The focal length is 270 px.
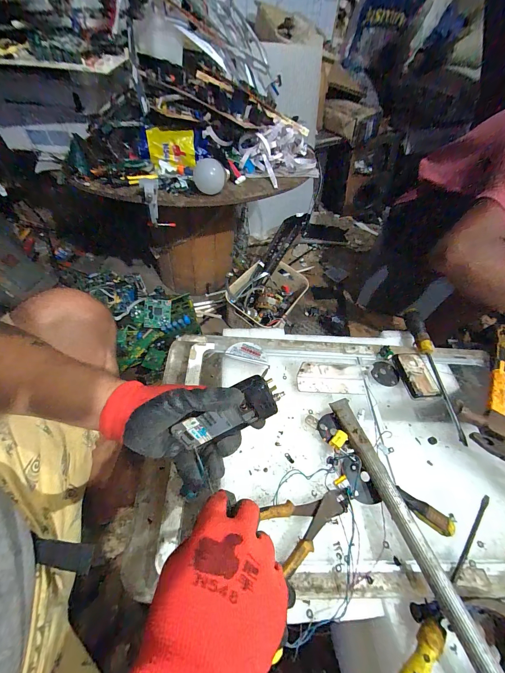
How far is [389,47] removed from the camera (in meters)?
1.581

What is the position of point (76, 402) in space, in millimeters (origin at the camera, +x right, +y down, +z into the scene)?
(-189, 70, 289)

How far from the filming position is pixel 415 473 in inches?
17.10

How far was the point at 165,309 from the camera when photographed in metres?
0.880

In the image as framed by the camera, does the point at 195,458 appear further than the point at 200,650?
Yes

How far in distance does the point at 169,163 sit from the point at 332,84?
122.8 centimetres

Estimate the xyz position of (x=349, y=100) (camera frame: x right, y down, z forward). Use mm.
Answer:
(517, -1254, 1437)

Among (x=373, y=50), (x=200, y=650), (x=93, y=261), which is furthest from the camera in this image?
(x=373, y=50)

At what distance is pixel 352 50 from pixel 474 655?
2.312 meters

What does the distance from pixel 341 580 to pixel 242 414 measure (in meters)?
0.251

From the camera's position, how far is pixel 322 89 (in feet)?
4.185

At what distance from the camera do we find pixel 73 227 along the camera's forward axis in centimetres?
108.7

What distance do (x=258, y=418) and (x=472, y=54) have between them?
2.159m

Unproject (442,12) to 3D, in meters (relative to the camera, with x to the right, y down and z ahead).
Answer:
(1.118, -1.910, 1.594)

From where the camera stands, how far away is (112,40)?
51.0cm

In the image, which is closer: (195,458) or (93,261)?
(195,458)

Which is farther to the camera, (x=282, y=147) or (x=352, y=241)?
(x=352, y=241)

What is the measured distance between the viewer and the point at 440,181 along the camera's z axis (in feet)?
2.518

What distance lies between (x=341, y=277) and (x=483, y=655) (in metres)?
1.129

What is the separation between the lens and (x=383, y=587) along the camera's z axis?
0.342 m

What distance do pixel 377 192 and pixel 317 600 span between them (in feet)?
5.987

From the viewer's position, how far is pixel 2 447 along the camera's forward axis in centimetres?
32.4

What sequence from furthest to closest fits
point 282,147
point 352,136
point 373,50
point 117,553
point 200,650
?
point 373,50 > point 352,136 > point 282,147 > point 117,553 > point 200,650
